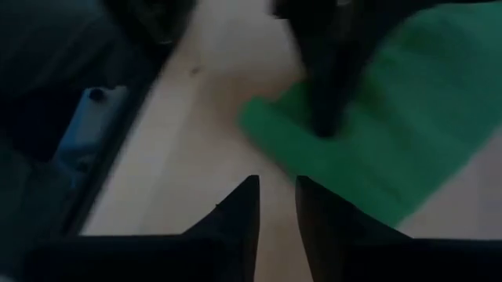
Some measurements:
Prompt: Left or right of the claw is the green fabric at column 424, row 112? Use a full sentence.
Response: The green fabric at column 424, row 112 lies to the gripper's right.

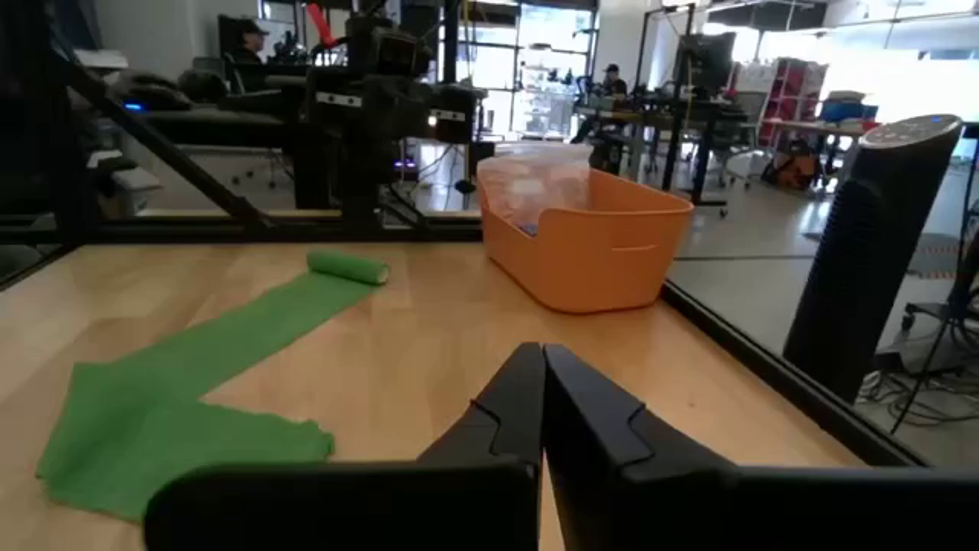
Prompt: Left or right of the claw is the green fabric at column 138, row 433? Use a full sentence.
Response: The green fabric at column 138, row 433 lies to the gripper's left.

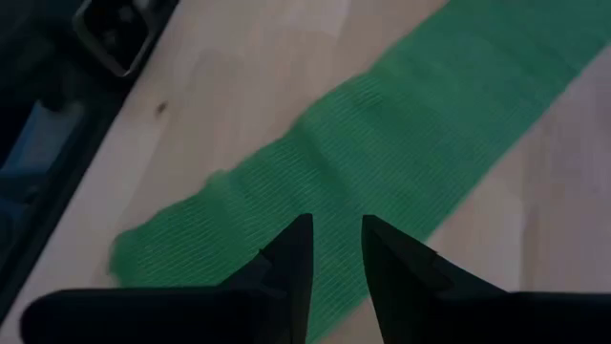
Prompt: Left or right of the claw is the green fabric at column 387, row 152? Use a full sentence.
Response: The green fabric at column 387, row 152 lies to the gripper's right.

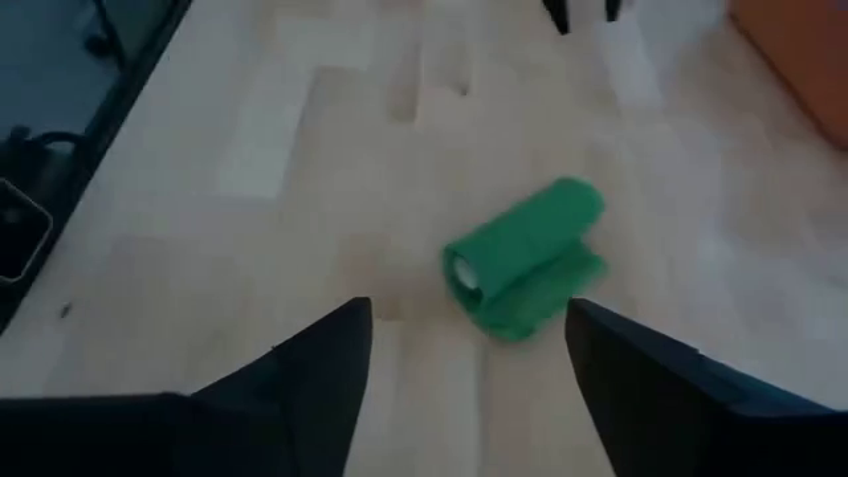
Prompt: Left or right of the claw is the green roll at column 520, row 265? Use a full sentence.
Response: The green roll at column 520, row 265 lies to the gripper's right.

